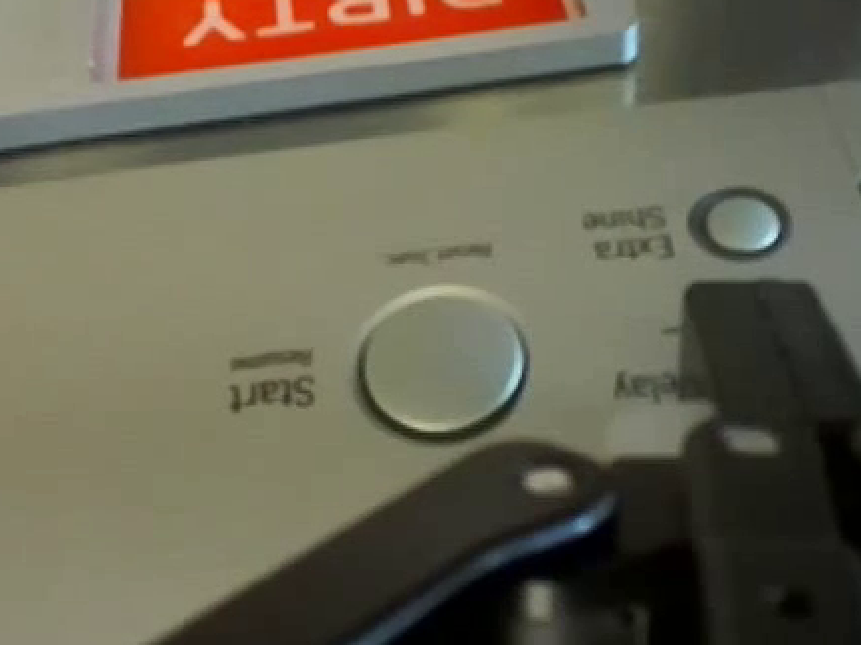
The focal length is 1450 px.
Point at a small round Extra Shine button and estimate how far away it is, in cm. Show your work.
Position in the image: (738, 221)
Edges: (689, 224), (788, 224)
Apparent size = 788 − 689 = 99 px
True size ≈ 1.3 cm
Distance from the camera = focal length × true size ÷ apparent size = 1450 × 1.3 ÷ 99 = 19.0 cm
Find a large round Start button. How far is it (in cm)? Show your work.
Position in the image: (445, 364)
Edges: (358, 363), (528, 363)
Apparent size = 528 − 358 = 170 px
True size ≈ 2.2 cm
Distance from the camera = focal length × true size ÷ apparent size = 1450 × 2.2 ÷ 170 = 18.8 cm
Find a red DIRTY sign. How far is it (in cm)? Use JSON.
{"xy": [354, 0], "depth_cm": 24.9}
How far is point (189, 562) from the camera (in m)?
0.169
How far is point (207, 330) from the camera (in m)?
0.191
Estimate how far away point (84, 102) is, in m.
0.226
